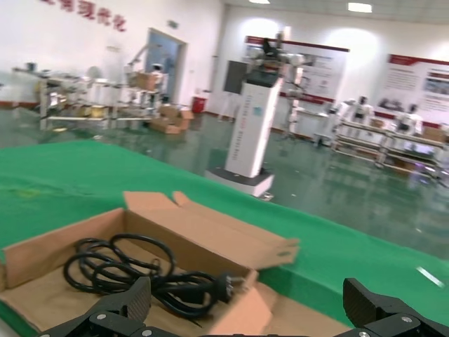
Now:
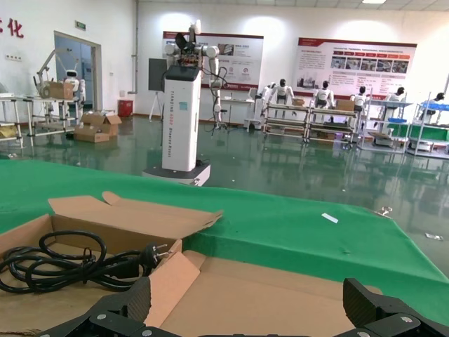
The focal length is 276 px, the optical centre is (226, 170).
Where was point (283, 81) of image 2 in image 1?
[363, 98]
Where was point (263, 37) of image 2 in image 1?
[349, 50]
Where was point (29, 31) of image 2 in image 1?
[130, 26]
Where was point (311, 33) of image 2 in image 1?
[405, 50]
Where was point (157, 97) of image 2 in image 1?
[230, 98]
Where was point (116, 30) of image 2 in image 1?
[203, 31]
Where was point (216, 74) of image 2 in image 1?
[296, 83]
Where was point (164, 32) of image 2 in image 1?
[248, 37]
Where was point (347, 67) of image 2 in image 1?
[443, 91]
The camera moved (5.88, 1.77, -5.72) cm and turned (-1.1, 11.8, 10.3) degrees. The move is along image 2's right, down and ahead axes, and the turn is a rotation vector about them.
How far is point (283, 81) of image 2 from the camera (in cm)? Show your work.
In image 1: (363, 98)
Lens distortion: small
Corrected for the turn = (363, 98) rotated by (1.1, -11.8, -10.3) degrees = (285, 81)
Parallax in x = 285 - 283 = 2 px, too small to triangulate
Depth by eye ≈ 609.2 cm
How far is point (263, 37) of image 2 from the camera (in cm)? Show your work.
In image 1: (349, 50)
Lens distortion: small
Corrected for the turn = (349, 50) rotated by (1.1, -11.8, -10.3) degrees = (265, 37)
Parallax in x = 265 - 263 = 2 px, too small to triangulate
Depth by eye ≈ 611.8 cm
